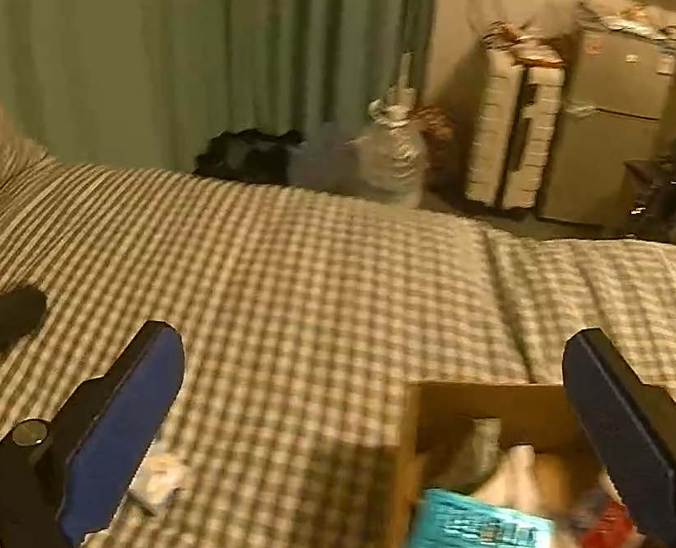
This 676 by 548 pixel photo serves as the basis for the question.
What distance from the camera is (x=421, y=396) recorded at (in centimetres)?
38.7

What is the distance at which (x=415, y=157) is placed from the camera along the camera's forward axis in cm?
166.0

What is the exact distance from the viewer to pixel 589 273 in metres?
0.616

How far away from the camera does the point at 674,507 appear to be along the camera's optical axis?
0.073 meters

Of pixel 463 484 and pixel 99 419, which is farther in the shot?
pixel 463 484

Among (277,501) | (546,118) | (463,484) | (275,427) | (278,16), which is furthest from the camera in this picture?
(278,16)

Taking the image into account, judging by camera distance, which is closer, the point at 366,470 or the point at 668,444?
the point at 668,444

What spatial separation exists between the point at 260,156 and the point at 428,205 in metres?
0.775

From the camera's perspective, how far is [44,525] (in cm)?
7.1

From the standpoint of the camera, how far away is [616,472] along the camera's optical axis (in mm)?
96

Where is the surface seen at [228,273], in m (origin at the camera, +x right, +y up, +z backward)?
(-0.131, -0.002, -0.604)

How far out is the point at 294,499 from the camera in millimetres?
406

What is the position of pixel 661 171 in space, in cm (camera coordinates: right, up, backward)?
(88.6, 25.2, -117.7)

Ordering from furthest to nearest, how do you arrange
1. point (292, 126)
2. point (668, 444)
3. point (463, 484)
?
1. point (292, 126)
2. point (463, 484)
3. point (668, 444)

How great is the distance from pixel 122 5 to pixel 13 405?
1290mm

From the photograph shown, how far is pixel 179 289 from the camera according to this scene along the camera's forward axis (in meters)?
0.580

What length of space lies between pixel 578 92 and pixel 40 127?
1737 millimetres

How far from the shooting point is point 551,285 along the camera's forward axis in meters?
0.597

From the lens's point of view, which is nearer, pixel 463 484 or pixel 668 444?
pixel 668 444

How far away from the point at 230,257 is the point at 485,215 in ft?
4.950

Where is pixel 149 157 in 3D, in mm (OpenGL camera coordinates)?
(-667, 390, -1679)

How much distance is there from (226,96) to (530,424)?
2.200m

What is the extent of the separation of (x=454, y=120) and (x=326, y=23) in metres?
0.717
